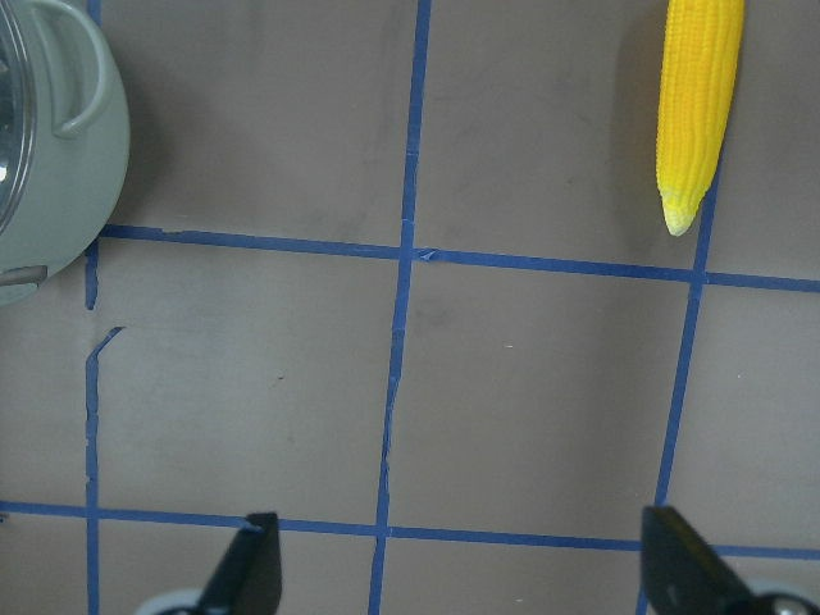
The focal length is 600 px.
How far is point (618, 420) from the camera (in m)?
0.502
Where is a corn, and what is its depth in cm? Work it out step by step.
Location: (705, 28)
Edge pixels: (659, 113), (726, 119)
Size in pixels = √((726 - 659)² + (119 - 113)²) = 67 px
Actual size ≈ 4.6 cm
Depth = focal length · actual size / size in pixels = 600 · 4.6 / 67 = 41.2 cm
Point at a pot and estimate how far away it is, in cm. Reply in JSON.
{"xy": [64, 109], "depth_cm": 32.9}
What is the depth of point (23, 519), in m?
0.502
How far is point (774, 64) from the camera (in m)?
0.453
